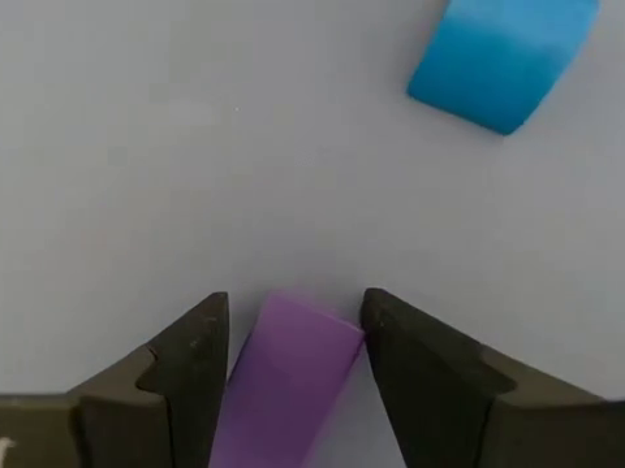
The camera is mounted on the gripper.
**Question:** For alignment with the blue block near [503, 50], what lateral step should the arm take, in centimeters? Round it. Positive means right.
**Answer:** 4

